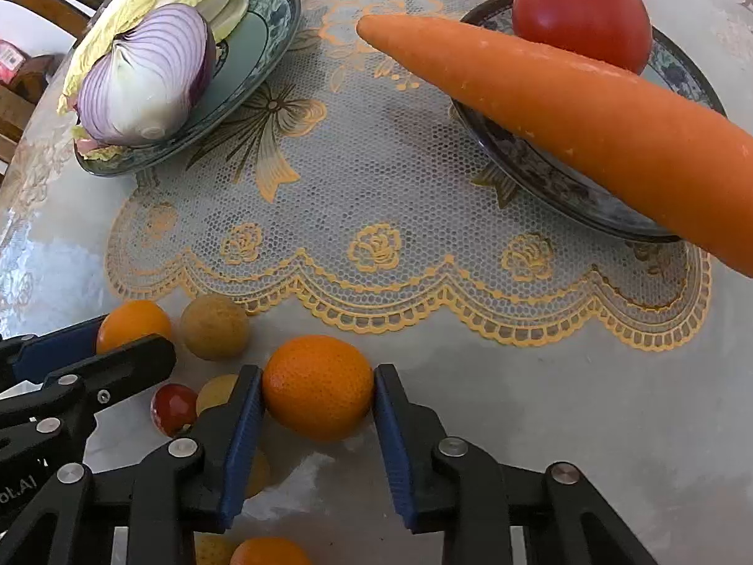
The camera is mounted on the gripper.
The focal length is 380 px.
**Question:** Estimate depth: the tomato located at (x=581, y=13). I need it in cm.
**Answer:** 9.2 cm, roughly.

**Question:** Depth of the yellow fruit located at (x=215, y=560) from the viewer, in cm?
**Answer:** It's 11.1 cm away.

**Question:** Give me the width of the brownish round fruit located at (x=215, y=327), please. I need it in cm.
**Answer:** I'd put it at 2.8 cm.

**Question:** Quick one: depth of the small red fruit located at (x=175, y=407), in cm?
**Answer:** It's roughly 13.3 cm from the lens.

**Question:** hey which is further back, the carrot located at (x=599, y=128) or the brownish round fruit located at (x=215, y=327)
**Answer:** Looks like the brownish round fruit.

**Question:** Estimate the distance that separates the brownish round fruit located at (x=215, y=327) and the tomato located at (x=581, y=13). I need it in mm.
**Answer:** It comes to 184 mm.

